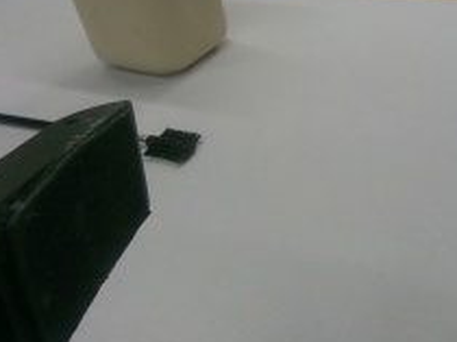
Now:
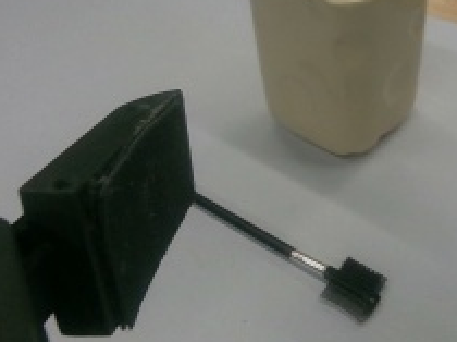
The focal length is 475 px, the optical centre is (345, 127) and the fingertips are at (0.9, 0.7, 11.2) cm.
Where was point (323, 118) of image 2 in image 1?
[138, 39]
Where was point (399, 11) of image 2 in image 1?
out of view
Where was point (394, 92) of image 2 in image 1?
[199, 10]
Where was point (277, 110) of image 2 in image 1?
[102, 50]
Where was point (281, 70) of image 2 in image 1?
[95, 3]
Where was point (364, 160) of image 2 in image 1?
[185, 75]
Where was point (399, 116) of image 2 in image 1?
[213, 39]
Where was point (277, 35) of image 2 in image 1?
out of view
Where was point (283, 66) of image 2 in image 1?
out of view
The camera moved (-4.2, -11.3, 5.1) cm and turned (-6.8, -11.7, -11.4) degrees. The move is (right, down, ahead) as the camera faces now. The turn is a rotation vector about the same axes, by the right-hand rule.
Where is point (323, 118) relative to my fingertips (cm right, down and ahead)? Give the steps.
Same point in image 1: (138, 39)
Lens distortion: small
With the camera's turn undone = (138, 39) rotated by (6.8, 11.7, 11.4) degrees = (266, -43)
Shift in y = -43 - 118 = -161 px
Pixels from centre = -43 - 127 = -170 px
Depth = (focal length * move down - pixels from centre * move ahead) / shift = (475 * (-11.3) - (-170) * 5.1) / (-161) = (-5367.5 - (-867)) / (-161) = -4500.5 / (-161) = 28.0 cm
Right of the camera = (x - centre x) * depth / focal length = (323 - 345) * 28.0 / 475 = -1.3 cm
Down from the camera = (y - centre y) * depth / focal length = (118 - 127) * 28.0 / 475 = -0.5 cm
Offset = (right, down, depth) - fingertips = (-1.3, -0.5, 28.0) - (0.9, 0.7, 11.2) = (-2.2, -1.2, 16.8) cm
Is that point where the fingertips would close? no
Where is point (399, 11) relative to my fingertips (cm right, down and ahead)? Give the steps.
Same point in image 1: out of view, so can't triangulate
Estimated depth: about 24.8 cm
Right of the camera = (x - centre x) * depth / focal length = (399 - 345) * 24.8 / 475 = 2.8 cm
Down from the camera = (y - centre y) * depth / focal length = (11 - 127) * 24.8 / 475 = -6.1 cm
Offset = (right, down, depth) - fingertips = (2.8, -6.1, 24.8) - (0.9, 0.7, 11.2) = (1.9, -6.8, 13.6) cm
Is that point where the fingertips would close? no
